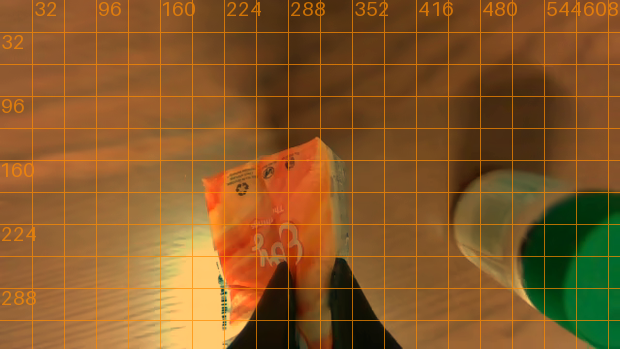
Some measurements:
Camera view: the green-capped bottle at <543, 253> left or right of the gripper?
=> Right
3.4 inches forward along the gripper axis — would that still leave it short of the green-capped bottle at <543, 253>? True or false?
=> False
